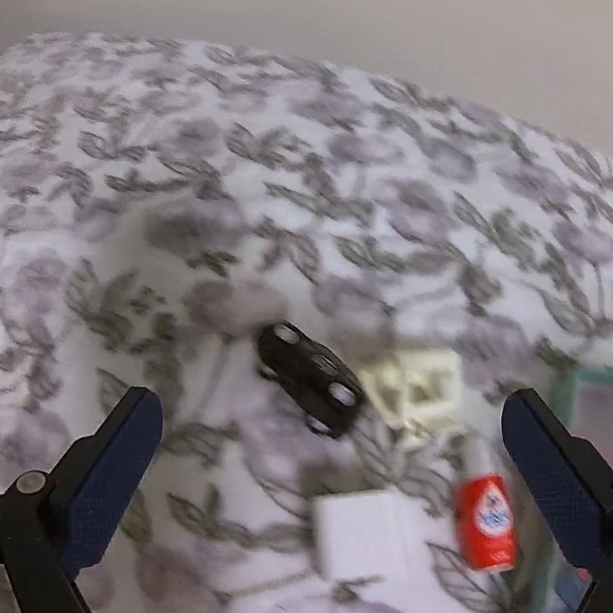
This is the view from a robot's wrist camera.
Looking at this picture, how long is the small black toy car? -> 0.070 meters
What is the depth value of the plain white box? -> 0.169 meters
Report the point-to-point distance between the plain white box at column 363, row 535 and the white label at column 484, row 524. -> 0.063 meters
